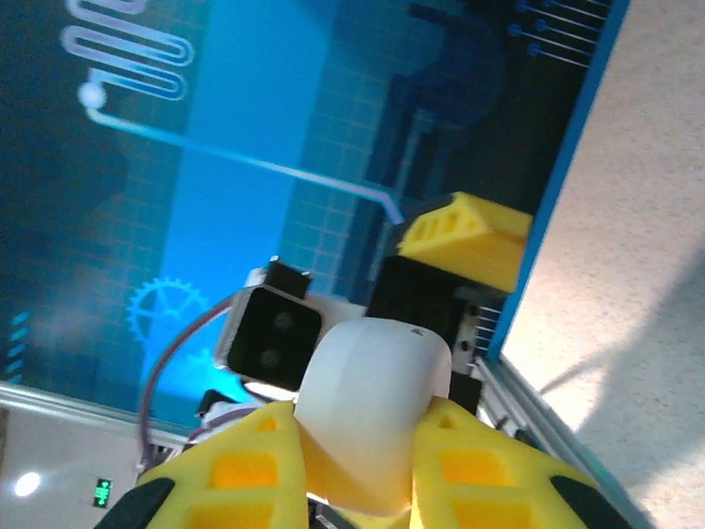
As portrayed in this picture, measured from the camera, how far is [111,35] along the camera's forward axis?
26.58 inches

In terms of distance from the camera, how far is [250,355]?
0.621ft

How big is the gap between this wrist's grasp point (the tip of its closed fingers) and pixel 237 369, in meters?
0.107

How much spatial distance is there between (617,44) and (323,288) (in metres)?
0.579

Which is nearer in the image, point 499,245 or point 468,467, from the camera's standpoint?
point 468,467

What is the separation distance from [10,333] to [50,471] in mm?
3492

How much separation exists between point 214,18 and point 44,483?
162.20 inches

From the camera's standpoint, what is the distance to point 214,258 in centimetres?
75.2

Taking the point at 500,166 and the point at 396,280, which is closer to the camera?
the point at 396,280

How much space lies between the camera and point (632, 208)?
48.3 centimetres

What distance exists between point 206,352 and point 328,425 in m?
0.761

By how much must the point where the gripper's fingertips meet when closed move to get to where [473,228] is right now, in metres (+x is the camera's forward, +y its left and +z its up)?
(0.066, -0.043, 0.049)

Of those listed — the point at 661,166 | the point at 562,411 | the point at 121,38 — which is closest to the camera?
the point at 661,166

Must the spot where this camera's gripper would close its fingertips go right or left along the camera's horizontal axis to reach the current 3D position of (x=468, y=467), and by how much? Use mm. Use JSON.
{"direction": "right", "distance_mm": 18}

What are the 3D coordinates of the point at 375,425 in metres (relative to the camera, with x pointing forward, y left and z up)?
(0.081, -0.004, -0.030)

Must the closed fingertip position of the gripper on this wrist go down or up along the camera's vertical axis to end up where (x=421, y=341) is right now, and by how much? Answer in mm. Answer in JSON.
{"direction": "up", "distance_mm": 19}

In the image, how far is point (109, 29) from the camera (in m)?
0.673

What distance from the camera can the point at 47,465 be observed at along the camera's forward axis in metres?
3.374

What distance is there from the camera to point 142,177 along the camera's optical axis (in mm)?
721

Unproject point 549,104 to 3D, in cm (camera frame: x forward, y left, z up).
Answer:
(70.6, -32.2, 27.2)

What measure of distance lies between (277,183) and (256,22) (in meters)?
0.252

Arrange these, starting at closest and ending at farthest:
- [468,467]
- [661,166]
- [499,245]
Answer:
[468,467]
[499,245]
[661,166]

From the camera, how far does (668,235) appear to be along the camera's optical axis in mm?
421

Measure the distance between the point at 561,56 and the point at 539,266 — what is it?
344mm

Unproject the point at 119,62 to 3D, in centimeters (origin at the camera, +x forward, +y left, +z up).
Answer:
(68.3, 37.6, 33.1)

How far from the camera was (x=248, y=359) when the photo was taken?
18.9 cm

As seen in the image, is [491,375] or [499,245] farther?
[491,375]
